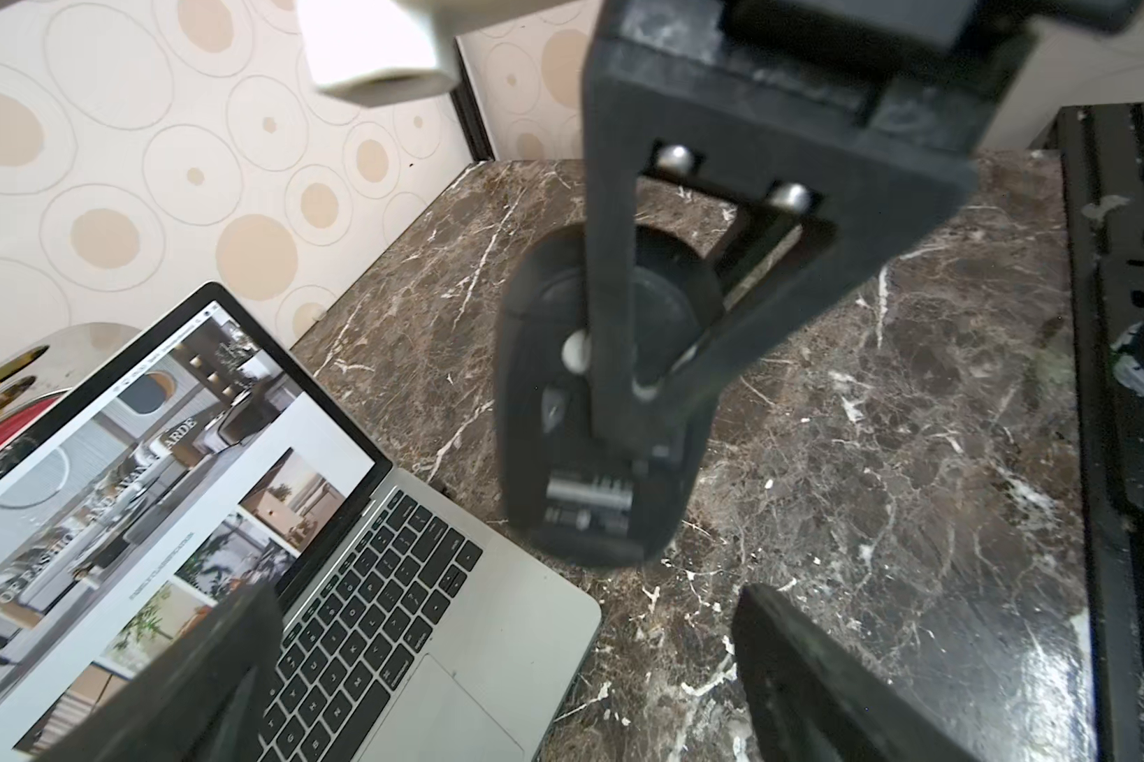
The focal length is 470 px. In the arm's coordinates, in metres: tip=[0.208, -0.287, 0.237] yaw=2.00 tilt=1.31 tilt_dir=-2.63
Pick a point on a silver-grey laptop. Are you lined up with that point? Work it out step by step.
Silver-grey laptop: pixel (194, 480)
Spot straight below the gripper: below the image
Gap right in the image ≈ -0.257 m
Gap up in the image ≈ 0.142 m
Image right, in the arm's axes = (cos(yaw), sin(yaw)) = (cos(2.00), sin(2.00)) = (-0.416, 0.909)
Image up, in the arm's axes = (-sin(yaw), cos(yaw)) = (-0.909, -0.416)
Move = gap right × image right + gap up × image up = -0.257 × (-0.416, 0.909) + 0.142 × (-0.909, -0.416) = (-0.022, -0.293) m
New position = tip + move = (0.208, -0.287) + (-0.022, -0.293) = (0.186, -0.580) m
Length of the move = √((-0.022)² + (-0.293)²) = 0.294 m
Lined up (within 0.02 m)? 0.294 ≥ 0.02, so no
